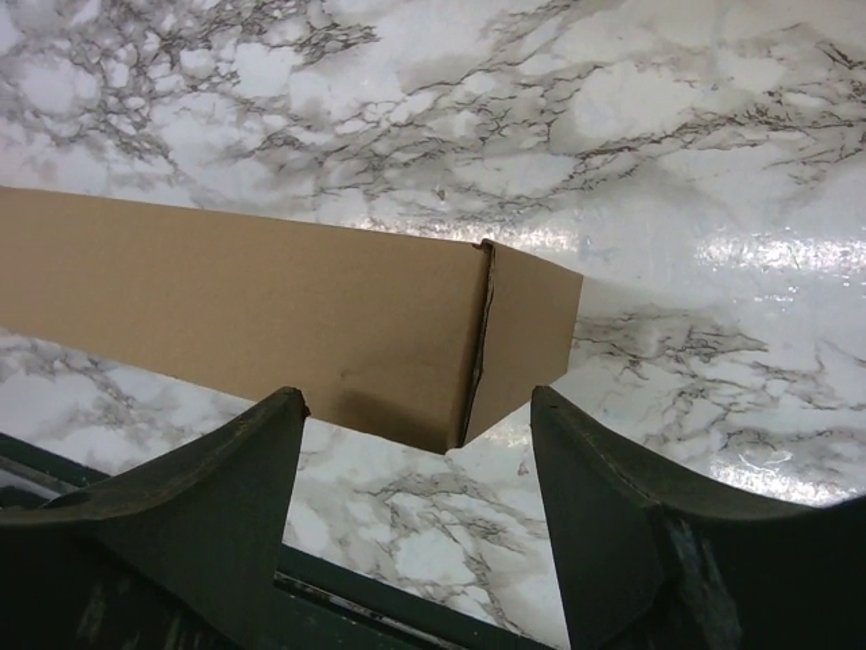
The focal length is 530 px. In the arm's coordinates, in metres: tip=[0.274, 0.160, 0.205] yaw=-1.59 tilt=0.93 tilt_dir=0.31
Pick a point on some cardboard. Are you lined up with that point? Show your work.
Cardboard: at (413, 339)
Going straight down, the gripper lands at: (435, 392)
Gap right in the image ~ -0.008 m
Gap up in the image ~ 0.016 m
Image right, in the arm's axes = (cos(yaw), sin(yaw)) = (cos(-1.59), sin(-1.59)) = (-0.019, -1.000)
Image up, in the arm's axes = (-sin(yaw), cos(yaw)) = (1.000, -0.019)
Move = gap right * image right + gap up * image up = -0.008 * (-0.019, -1.000) + 0.016 * (1.000, -0.019) = (0.016, 0.008) m
Target = tip + move = (0.274, 0.160) + (0.016, 0.008) = (0.290, 0.168) m
Length of the move = sqrt(0.016**2 + 0.008**2) = 0.018 m
Lined up (within 0.02 m)? 0.018 < 0.02, so yes
